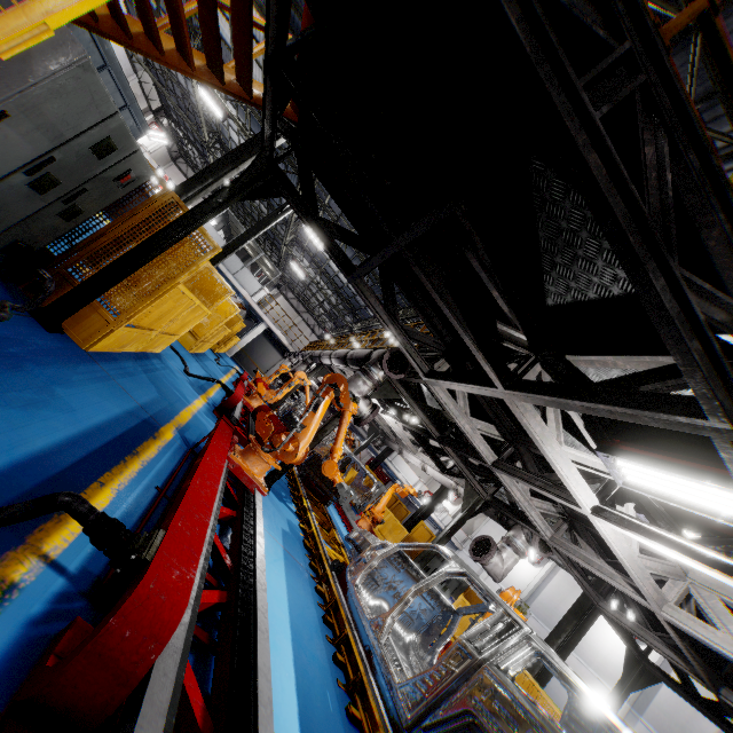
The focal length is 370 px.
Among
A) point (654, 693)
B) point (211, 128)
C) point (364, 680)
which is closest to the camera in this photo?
point (364, 680)

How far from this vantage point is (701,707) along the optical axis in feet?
22.5

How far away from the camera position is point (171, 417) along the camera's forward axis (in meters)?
5.80

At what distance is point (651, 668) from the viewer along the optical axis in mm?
7711

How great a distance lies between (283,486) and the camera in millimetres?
9188

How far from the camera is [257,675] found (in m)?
2.21

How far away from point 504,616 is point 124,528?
3.36 m

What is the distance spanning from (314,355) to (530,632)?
12.3 meters

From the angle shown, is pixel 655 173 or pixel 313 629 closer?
pixel 655 173

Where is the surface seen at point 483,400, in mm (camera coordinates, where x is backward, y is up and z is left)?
(-6363, -587, -2038)

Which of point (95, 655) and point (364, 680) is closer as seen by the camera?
point (95, 655)

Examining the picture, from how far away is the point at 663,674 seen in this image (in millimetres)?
7520

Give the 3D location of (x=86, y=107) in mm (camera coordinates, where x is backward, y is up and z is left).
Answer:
(-3320, 2350, 2537)

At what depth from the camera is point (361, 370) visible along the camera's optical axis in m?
7.12

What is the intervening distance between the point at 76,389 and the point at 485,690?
186 inches

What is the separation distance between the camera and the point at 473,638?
3346 millimetres

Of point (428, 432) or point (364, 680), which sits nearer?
point (364, 680)

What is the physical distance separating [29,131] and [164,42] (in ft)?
8.00

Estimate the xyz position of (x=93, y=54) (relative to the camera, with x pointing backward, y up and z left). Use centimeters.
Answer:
(-1127, 960, 840)

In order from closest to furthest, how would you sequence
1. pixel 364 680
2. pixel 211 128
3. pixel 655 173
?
pixel 655 173
pixel 364 680
pixel 211 128

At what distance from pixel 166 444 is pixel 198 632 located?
2.79m

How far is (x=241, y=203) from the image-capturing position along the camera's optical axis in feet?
104

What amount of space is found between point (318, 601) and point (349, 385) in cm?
348
